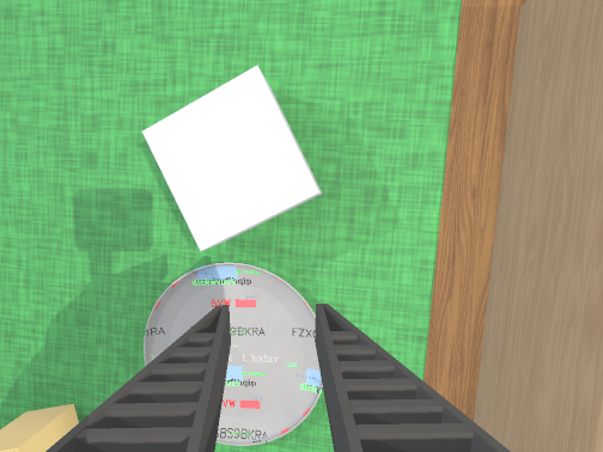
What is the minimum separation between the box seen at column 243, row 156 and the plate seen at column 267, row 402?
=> 18 mm.
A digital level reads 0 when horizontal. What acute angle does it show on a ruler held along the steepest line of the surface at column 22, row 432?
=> 90 deg.
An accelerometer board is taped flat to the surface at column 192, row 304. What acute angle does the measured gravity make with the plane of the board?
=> 88 deg.
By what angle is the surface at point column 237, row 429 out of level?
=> 21 deg.
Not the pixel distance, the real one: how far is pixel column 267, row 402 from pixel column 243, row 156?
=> 230 mm.
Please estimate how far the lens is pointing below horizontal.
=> 84 deg.
